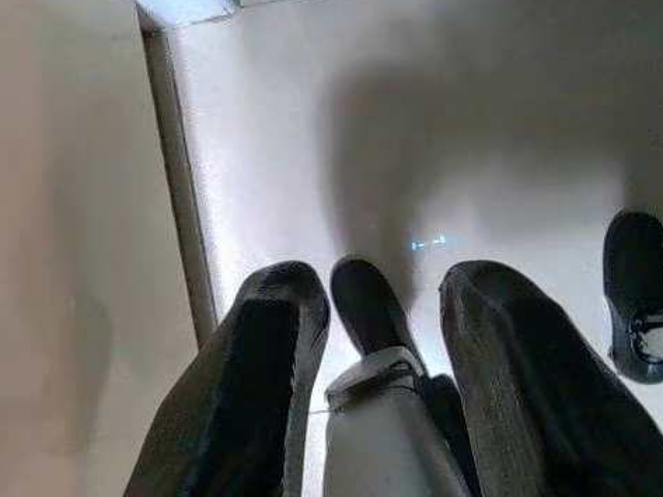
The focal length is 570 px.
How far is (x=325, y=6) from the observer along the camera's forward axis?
628mm

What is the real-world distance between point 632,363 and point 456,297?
2.045ft

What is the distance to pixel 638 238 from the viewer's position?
62.1 centimetres

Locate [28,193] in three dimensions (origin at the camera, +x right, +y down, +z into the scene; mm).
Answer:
(-190, -34, 358)

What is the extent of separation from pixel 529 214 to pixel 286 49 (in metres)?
0.33

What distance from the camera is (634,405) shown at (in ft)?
0.22

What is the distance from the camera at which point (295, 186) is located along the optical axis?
663mm

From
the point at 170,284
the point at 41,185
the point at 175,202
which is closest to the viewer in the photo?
the point at 41,185

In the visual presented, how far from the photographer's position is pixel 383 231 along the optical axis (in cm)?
66.2

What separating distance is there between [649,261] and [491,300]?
623 millimetres

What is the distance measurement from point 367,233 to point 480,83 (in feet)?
0.69

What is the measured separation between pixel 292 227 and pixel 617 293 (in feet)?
1.22

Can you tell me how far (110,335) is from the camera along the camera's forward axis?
45.0 cm

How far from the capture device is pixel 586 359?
69 mm

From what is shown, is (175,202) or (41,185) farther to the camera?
(175,202)

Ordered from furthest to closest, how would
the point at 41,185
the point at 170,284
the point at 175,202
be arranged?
the point at 175,202
the point at 170,284
the point at 41,185

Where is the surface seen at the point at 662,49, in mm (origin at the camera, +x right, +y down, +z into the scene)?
(361, -217, 608)

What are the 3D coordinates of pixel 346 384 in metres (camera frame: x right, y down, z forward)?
(0.010, 0.084, 0.356)

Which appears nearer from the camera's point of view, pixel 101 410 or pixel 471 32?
pixel 101 410

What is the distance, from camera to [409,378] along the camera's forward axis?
13.35 inches

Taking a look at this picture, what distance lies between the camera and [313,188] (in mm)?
661

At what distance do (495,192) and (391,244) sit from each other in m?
0.13

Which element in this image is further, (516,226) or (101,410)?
(516,226)
